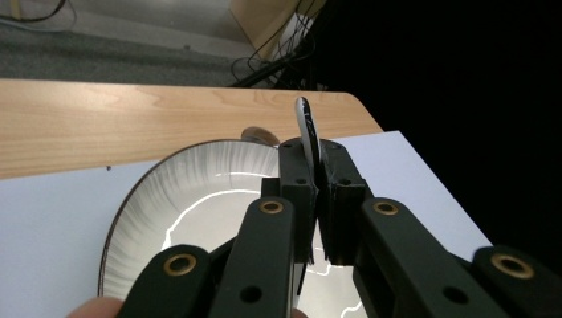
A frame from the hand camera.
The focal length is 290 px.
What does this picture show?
It shows a black gripper with a thin, shiny object in its jaws over a pale, dark-rimmed plate on a table.
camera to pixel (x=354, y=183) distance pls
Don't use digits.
Eighty-one millimetres
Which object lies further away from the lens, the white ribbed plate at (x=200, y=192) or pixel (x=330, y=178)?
The white ribbed plate at (x=200, y=192)
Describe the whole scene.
A black gripper holds a thin, shiny object upright above a whitish plate with a dark rim. The plate sits on a white surface on a light wooden table, and fingertips show at the bottom edge. Beyond the table are a grey floor and some dark cables, with a black area on the right.
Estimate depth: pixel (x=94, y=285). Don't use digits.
One hundred forty-six millimetres
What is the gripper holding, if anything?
A thin, shiny utensil-like object
